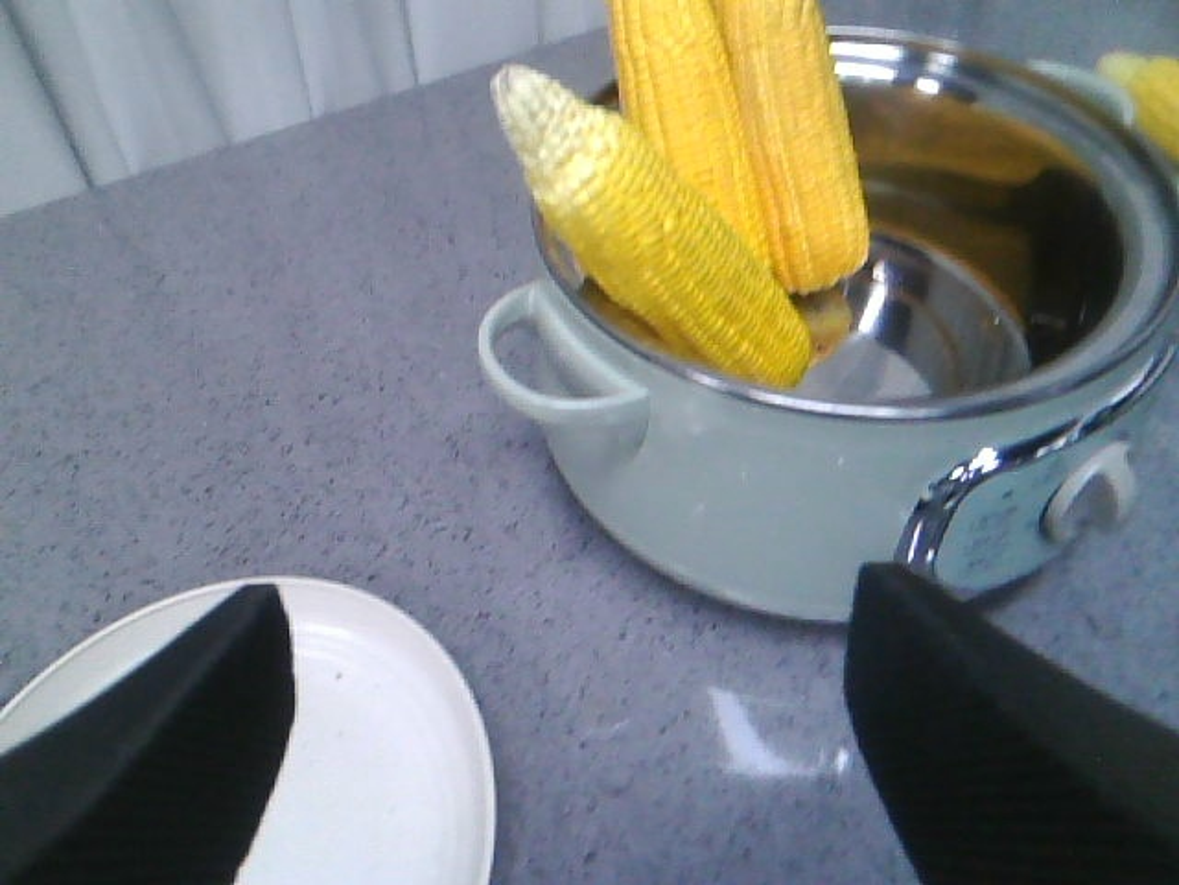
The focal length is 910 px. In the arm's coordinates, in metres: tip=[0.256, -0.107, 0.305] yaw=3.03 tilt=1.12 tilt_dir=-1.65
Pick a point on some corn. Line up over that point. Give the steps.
Corn: at (645, 235)
Where the gripper would land: below the picture
Error right in the picture ≈ 0.022 m
Error up in the picture ≈ 0.183 m
Picture right, in the arm's axes = (cos(yaw), sin(yaw)) = (cos(3.03), sin(3.03)) = (-0.994, 0.111)
Picture up, in the arm's axes = (-sin(yaw), cos(yaw)) = (-0.111, -0.994)
Move = error right · picture right + error up · picture up = 0.022 · (-0.994, 0.111) + 0.183 · (-0.111, -0.994) = (-0.042, -0.179) m
Target = tip + move = (0.256, -0.107) + (-0.042, -0.179) = (0.214, -0.286) m
Distance to move = √((-0.042)² + (-0.179)²) = 0.184 m
Already lined up (within 0.02 m)? 0.184 ≥ 0.02, so no
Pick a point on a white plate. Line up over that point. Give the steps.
White plate: at (382, 797)
Where the gripper would land: below the picture
Error right in the picture ≈ -0.075 m
Error up in the picture ≈ 0.059 m
Picture right, in the arm's axes = (cos(yaw), sin(yaw)) = (cos(3.03), sin(3.03)) = (-0.994, 0.111)
Picture up, in the arm's axes = (-sin(yaw), cos(yaw)) = (-0.111, -0.994)
Move = error right · picture right + error up · picture up = -0.075 · (-0.994, 0.111) + 0.059 · (-0.111, -0.994) = (0.068, -0.067) m
Target = tip + move = (0.256, -0.107) + (0.068, -0.067) = (0.324, -0.174) m
Distance to move = √(0.068² + (-0.067)²) = 0.095 m
Already lined up (within 0.02 m)? 0.095 ≥ 0.02, so no
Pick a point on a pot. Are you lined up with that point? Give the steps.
Pot: at (968, 432)
Where the gripper would land: below the picture
Error right in the picture ≈ 0.117 m
Error up in the picture ≈ 0.122 m
Picture right, in the arm's axes = (cos(yaw), sin(yaw)) = (cos(3.03), sin(3.03)) = (-0.994, 0.111)
Picture up, in the arm's axes = (-sin(yaw), cos(yaw)) = (-0.111, -0.994)
Move = error right · picture right + error up · picture up = 0.117 · (-0.994, 0.111) + 0.122 · (-0.111, -0.994) = (-0.130, -0.108) m
Target = tip + move = (0.256, -0.107) + (-0.130, -0.108) = (0.126, -0.215) m
Distance to move = √((-0.130)² + (-0.108)²) = 0.169 m
Lined up (within 0.02 m)? 0.169 ≥ 0.02, so no
